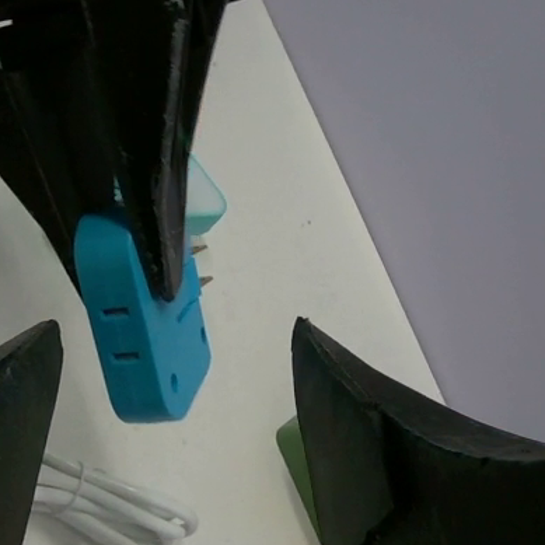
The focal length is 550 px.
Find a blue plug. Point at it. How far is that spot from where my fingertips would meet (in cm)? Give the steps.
Where the fingertips would meet: pixel (173, 334), depth ≈ 14.9 cm
Blue plug: pixel (152, 345), depth ≈ 14.9 cm
Ahead = object depth − fingertip depth = 14.9 − 14.9 = 0.0 cm
Right of the fingertips ≈ -0.6 cm
Down from the fingertips ≈ 0.3 cm
Straight-line distance = √(ahead² + right² + down²) = √(0.0² + (-0.6)² + 0.3²) = 0.7 cm
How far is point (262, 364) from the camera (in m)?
0.467
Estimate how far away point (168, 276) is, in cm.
15.0
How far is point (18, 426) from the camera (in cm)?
11.5
